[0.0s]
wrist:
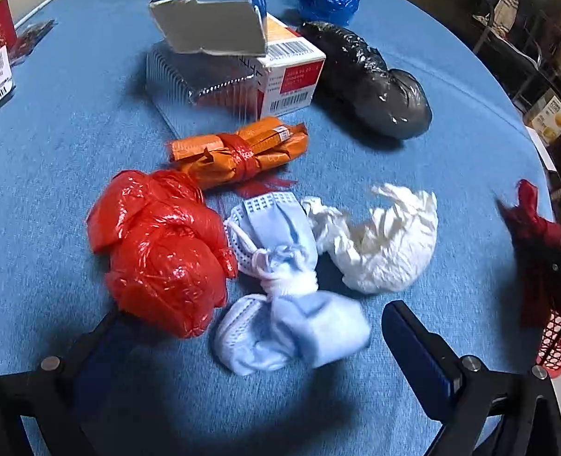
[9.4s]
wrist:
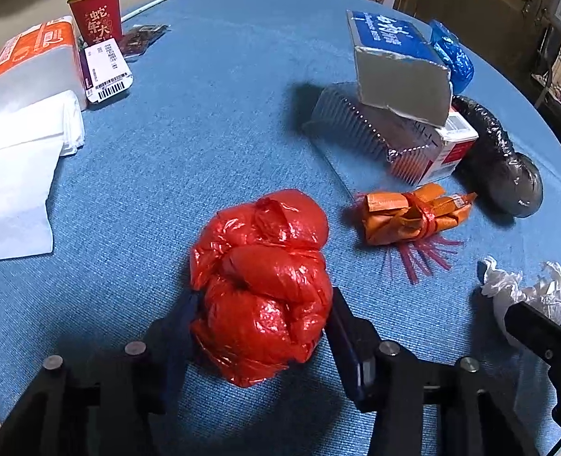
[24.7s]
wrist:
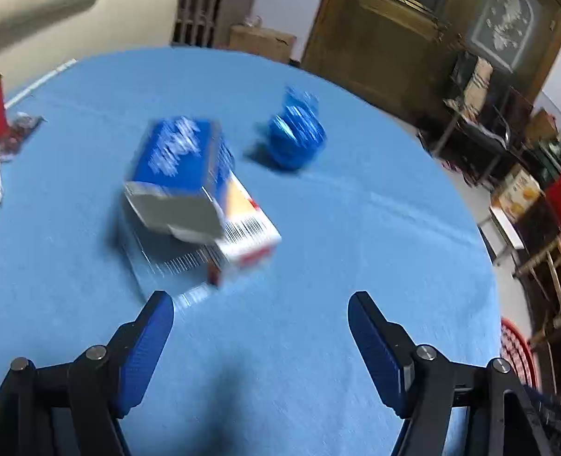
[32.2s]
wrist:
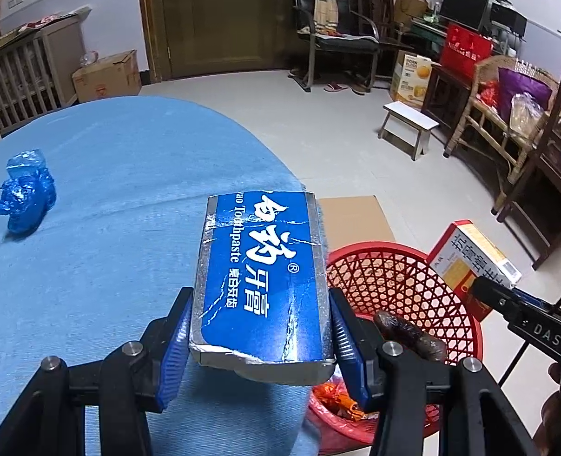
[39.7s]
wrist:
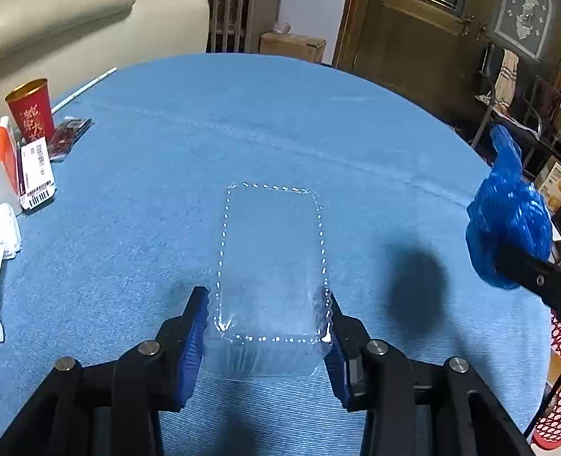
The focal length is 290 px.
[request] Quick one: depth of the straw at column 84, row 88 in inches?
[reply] 15.5 inches
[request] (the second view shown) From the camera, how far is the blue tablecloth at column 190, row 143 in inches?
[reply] 7.0 inches
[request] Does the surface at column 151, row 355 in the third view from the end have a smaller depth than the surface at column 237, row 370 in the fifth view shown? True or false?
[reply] true
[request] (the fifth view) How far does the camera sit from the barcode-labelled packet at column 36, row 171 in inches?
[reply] 8.6 inches
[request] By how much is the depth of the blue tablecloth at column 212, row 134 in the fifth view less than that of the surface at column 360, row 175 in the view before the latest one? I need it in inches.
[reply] 39.9 inches
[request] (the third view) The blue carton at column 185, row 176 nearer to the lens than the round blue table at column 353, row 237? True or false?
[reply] true
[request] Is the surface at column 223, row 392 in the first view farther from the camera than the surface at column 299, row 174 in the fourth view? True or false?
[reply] false
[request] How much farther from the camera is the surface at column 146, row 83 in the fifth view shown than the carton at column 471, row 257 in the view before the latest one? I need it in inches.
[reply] 9.1 inches
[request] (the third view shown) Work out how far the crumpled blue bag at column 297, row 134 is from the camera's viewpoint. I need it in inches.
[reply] 11.6 inches
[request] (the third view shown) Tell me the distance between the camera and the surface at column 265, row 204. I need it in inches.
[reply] 11.1 inches
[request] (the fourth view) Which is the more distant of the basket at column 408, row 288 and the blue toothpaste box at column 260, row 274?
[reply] the basket
